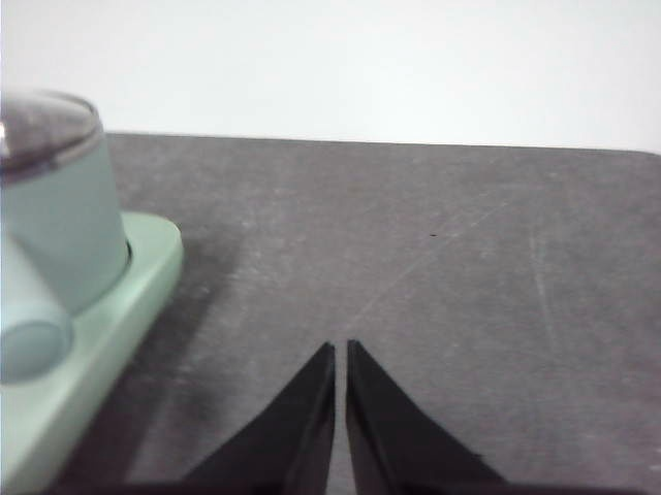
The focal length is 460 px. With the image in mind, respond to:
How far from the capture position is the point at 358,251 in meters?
0.434

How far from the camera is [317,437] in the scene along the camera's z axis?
3.51 inches

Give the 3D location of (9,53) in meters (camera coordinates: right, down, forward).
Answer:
(-0.491, -0.288, 0.691)

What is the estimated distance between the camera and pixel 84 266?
253 mm

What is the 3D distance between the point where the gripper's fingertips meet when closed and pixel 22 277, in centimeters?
12.6

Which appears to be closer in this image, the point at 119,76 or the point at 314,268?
the point at 314,268

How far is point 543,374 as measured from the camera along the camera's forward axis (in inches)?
11.94

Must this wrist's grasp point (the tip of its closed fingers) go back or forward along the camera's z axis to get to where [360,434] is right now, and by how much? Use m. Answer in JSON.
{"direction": "back", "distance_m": 0.026}

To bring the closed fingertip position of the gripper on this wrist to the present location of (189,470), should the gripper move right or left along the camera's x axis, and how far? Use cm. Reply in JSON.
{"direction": "left", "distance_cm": 7.7}

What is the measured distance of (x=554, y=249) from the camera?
44.4 centimetres

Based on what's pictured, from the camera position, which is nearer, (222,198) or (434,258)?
(434,258)

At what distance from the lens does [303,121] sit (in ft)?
2.303

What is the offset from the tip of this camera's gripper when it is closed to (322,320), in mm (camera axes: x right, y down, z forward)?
(-13, 26, 224)

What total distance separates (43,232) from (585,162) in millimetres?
657

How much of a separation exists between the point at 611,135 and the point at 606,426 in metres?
0.519

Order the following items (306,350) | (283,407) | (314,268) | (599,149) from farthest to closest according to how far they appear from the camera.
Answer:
(599,149), (314,268), (306,350), (283,407)

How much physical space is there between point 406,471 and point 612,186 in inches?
24.30

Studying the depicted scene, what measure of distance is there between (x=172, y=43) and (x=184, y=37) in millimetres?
20

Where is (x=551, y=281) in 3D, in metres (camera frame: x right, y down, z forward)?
(0.180, 0.030, 0.396)

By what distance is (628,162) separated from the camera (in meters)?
0.656

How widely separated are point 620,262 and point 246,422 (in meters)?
0.357

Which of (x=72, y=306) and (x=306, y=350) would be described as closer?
(x=72, y=306)

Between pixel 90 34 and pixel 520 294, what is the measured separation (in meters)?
0.677

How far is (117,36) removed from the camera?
2.198 feet

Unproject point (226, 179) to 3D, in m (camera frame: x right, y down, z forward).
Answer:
(-0.139, -0.082, 0.579)

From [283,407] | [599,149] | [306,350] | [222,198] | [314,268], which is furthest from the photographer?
[599,149]

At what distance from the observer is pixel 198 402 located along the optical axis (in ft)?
0.913
